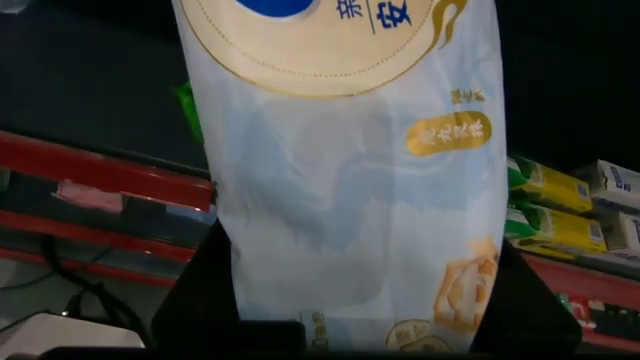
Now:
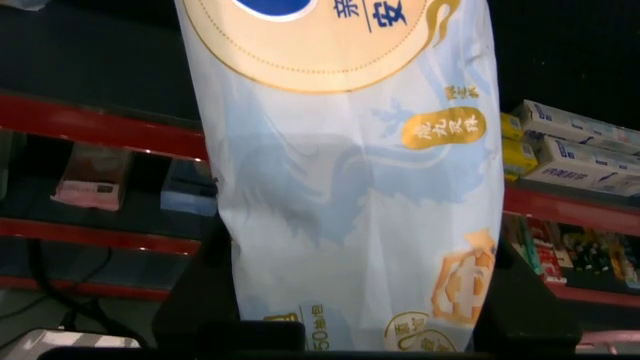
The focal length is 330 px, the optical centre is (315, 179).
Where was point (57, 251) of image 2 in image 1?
hidden
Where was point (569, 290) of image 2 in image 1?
[600, 336]
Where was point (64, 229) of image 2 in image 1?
[66, 227]
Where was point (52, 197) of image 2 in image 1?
[53, 194]
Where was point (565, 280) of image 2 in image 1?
[594, 325]
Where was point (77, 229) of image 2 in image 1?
[79, 228]
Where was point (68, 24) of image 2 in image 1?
[58, 33]
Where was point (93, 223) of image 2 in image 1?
[96, 223]
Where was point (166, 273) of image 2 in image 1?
[172, 263]
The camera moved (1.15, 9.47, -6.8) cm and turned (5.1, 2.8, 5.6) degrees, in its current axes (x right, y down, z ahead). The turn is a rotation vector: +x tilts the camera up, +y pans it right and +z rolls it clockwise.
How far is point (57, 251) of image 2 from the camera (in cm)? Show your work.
Match in image 1: hidden, so can't triangulate
Depth ≈ 97.7 cm
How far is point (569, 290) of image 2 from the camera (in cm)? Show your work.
Match in image 1: (600, 336)
Lens distortion: small
With the camera's turn undone = (600, 336) rotated by (-5.1, -2.8, -5.6) degrees = (599, 338)
Disparity in y = 338 − 290 = 48 px
Pixels from centre = 338 − 179 = 159 px
Depth = (focal length × move down − pixels from centre × move ahead) / disparity = (330 × 9.47 − 159 × (-6.8)) / 48 = (3125.1 − (-1081.2)) / 48 = 4206.3 / 48 = 87.6 cm
